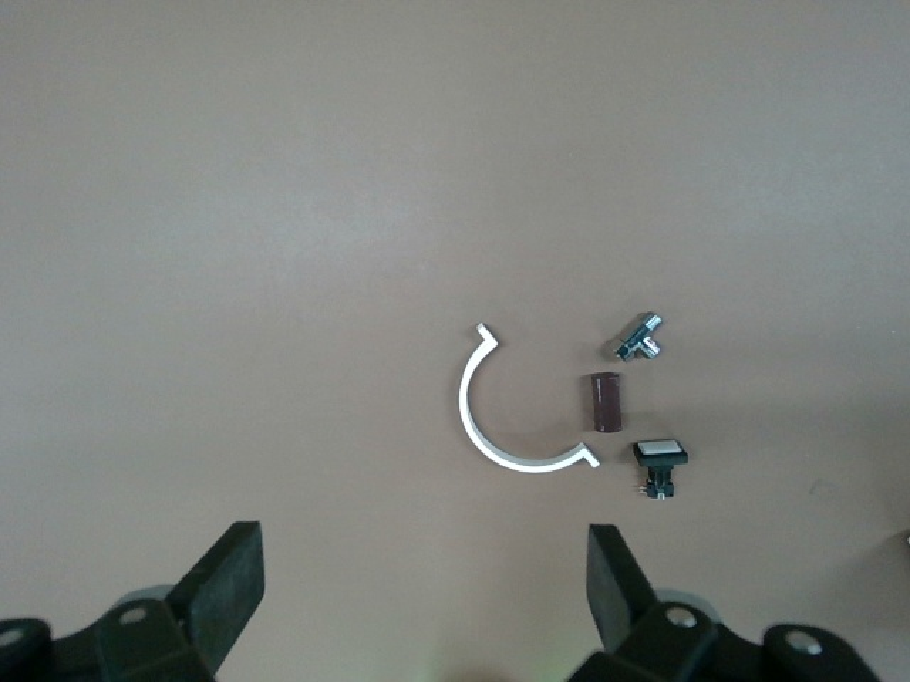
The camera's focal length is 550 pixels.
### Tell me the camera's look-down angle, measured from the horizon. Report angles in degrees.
81

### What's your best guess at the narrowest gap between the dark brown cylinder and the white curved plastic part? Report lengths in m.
0.02

